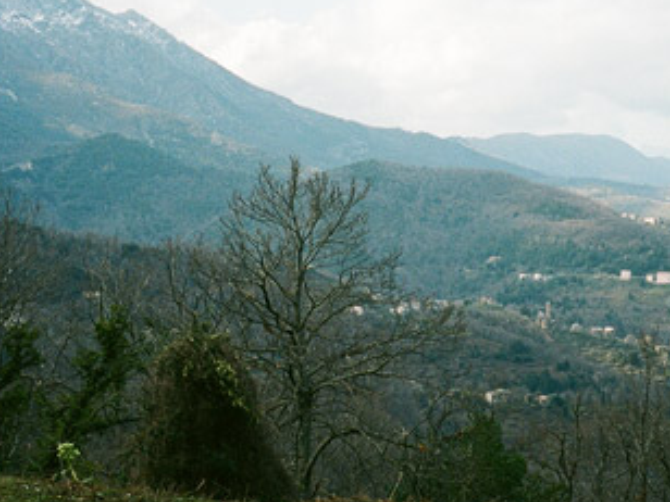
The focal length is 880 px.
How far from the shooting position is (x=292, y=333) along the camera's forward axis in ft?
75.8

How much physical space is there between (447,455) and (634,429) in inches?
392

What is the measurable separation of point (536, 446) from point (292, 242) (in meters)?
31.2

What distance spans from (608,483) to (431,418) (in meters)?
14.2

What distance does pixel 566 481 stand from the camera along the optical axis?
30.4 m

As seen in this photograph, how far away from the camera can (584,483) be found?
4433 cm

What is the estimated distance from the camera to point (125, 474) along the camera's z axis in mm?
10633

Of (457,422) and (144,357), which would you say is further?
(457,422)

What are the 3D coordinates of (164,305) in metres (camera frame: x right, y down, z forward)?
(-5.63, 1.73, 29.43)

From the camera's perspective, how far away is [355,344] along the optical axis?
23881 millimetres

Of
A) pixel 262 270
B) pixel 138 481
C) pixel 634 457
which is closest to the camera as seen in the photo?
pixel 138 481

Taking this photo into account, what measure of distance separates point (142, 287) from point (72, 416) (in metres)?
14.2

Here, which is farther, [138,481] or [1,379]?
[1,379]

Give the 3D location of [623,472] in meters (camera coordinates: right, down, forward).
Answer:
(13.13, 9.98, 40.88)

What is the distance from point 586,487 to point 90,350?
3333 cm

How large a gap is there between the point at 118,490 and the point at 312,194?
15.9m

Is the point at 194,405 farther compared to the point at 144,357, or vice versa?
the point at 144,357

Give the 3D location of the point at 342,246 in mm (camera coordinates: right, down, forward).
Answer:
(234, -170, 25323)

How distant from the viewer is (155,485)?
1002cm

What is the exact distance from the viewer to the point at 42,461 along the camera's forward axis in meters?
15.8

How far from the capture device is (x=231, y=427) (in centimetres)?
1036

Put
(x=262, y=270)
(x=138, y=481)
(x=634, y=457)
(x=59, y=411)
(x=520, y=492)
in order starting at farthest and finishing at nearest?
(x=634, y=457), (x=520, y=492), (x=262, y=270), (x=59, y=411), (x=138, y=481)

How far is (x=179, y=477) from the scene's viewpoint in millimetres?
10134
